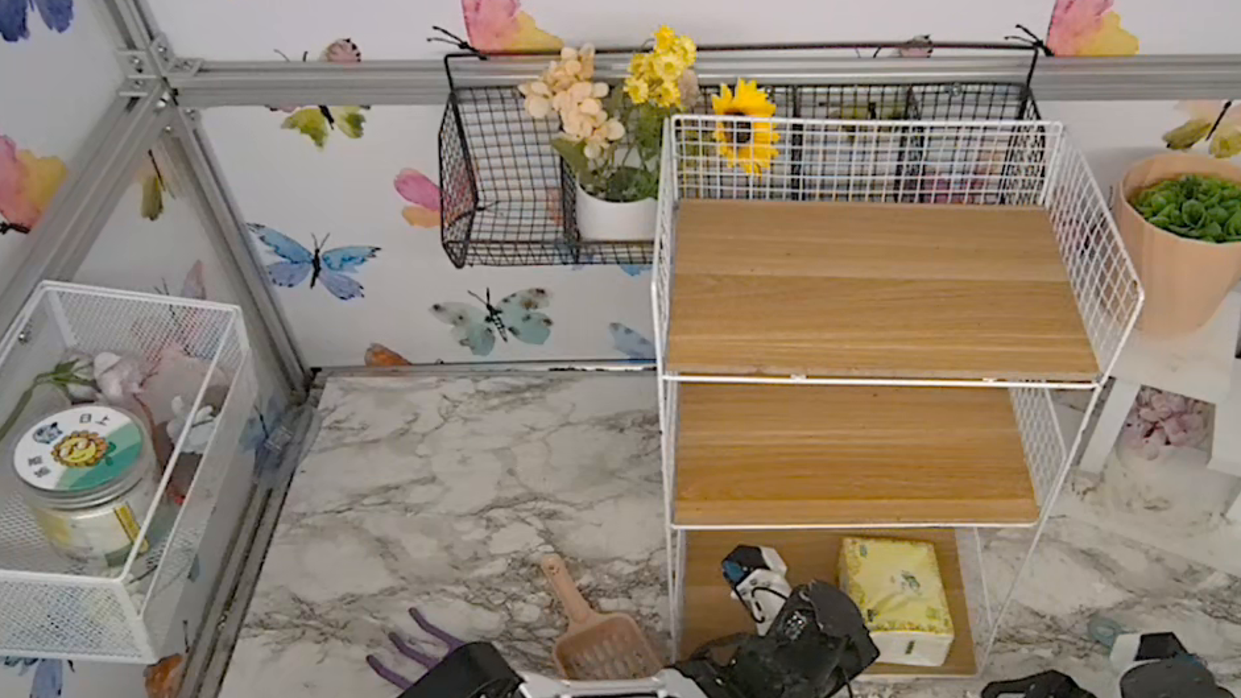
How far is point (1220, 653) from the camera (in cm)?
99.1
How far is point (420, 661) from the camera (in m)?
0.98
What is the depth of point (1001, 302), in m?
0.71
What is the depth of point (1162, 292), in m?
0.89
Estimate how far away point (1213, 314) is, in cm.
94.6
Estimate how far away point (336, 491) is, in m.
1.12
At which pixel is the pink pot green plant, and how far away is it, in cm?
(1191, 234), 85.2 cm
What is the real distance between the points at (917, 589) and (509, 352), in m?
0.61
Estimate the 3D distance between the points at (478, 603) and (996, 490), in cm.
54.0
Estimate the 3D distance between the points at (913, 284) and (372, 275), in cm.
70.0
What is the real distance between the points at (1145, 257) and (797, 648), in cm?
48.1
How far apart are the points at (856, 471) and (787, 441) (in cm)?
6.4
